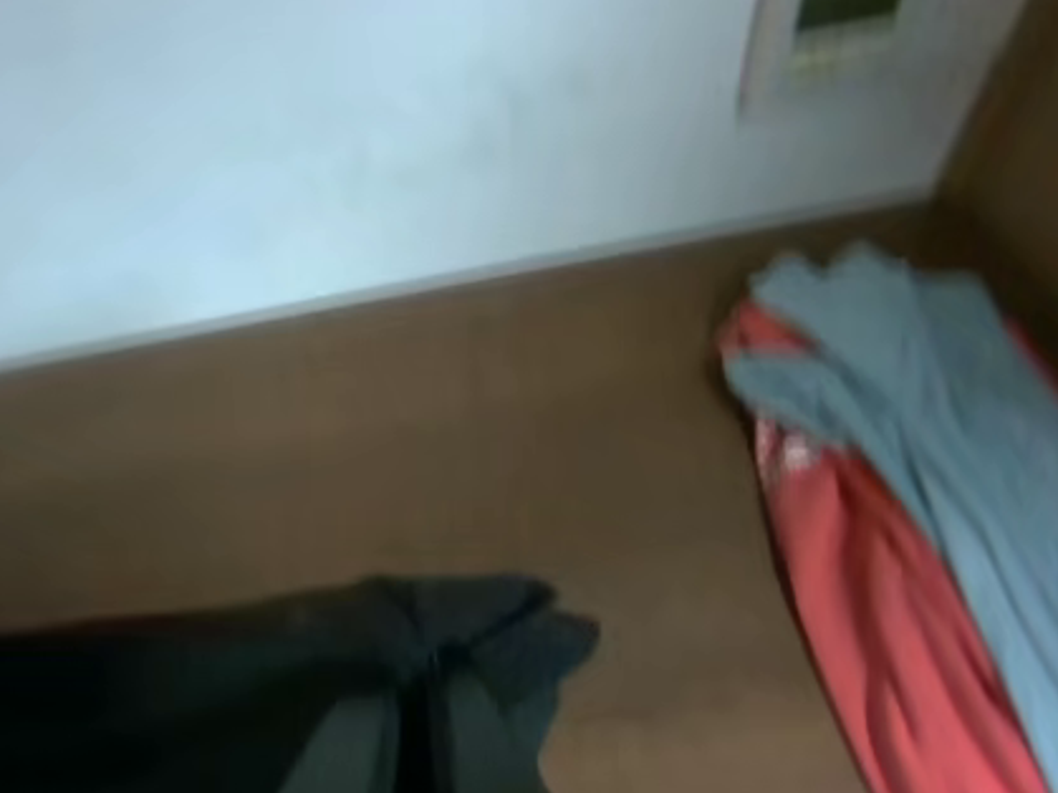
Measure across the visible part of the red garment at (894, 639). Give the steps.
Real size ≈ 9.2 cm
Endpoints: (818, 673), (963, 609)
Size in pixels = √((963 − 818)² + (673 − 609)²) = 158 px
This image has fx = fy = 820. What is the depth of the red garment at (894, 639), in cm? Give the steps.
Depth = focal length × real size ÷ size in pixels = 820 × 9.2 ÷ 158 = 47.7 cm
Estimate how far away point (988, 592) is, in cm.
48.1
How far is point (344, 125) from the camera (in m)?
0.64
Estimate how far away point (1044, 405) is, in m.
0.58
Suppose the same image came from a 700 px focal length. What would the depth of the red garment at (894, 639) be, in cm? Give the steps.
Depth = focal length × real size ÷ size in pixels = 700 × 9.2 ÷ 158 = 40.8 cm
